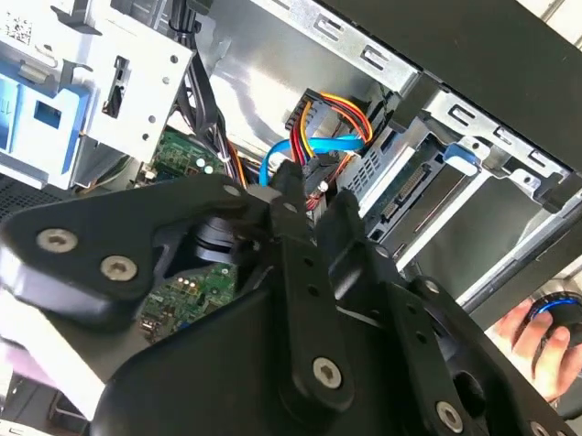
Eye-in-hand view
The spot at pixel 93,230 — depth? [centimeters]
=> It's 7.2 cm away.
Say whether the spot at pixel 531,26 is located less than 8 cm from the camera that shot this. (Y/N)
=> N
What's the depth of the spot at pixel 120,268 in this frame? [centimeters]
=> Roughly 6.8 cm from the viewpoint.
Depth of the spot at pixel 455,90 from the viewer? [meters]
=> That's 0.148 m.
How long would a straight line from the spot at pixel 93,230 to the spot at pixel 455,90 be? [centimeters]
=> That's roughly 14.2 cm.
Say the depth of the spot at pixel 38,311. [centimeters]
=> Maybe 6.1 cm.
